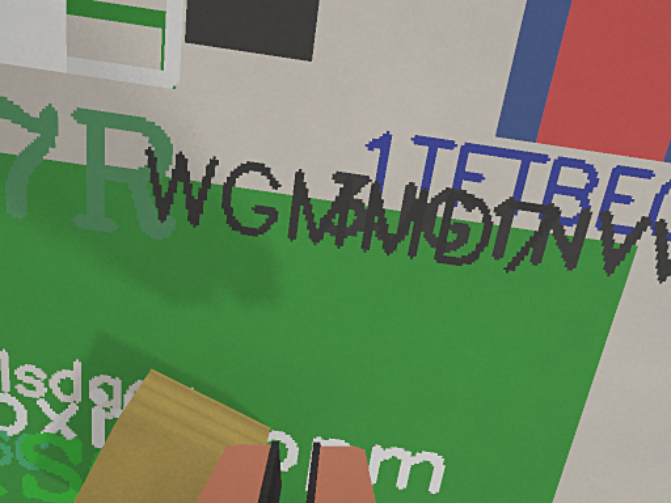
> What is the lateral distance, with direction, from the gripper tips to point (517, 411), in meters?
Right: 0.045 meters.
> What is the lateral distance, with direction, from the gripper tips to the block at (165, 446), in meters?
Left: 0.027 meters.
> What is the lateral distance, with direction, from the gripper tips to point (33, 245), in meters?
Left: 0.057 meters.
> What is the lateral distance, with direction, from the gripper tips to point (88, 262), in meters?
Left: 0.046 meters.
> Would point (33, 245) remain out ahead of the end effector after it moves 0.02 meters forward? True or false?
True.
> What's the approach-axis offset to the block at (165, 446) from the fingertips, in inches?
About 0.5 inches.
